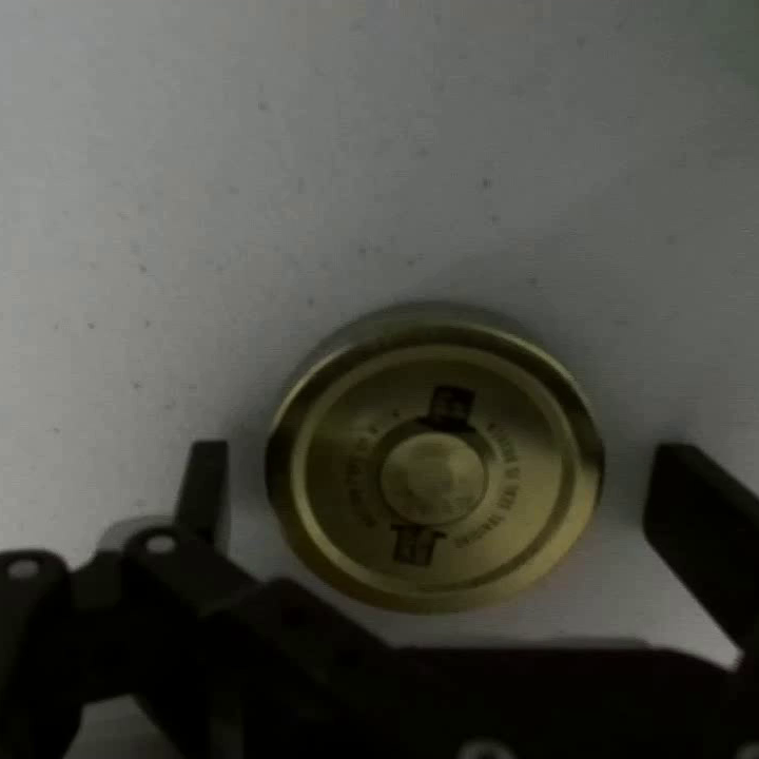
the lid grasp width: 6.5 cm
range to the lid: 15.5 cm
